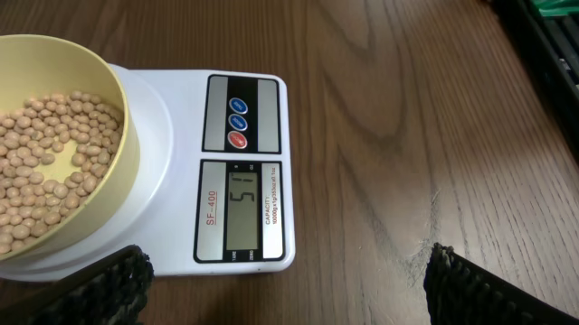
Sweeping sideways from the photo's centre, which direction gets you to the bowl at (49, 66) before you hit the edge, right or left?
[A] left
[B] right
Answer:
[A]
For someone facing the lens head-on, which arm, left or right, would have to reach across their body to touch the bowl at (49, 66)?
[A] left
[B] right
Answer:
[A]
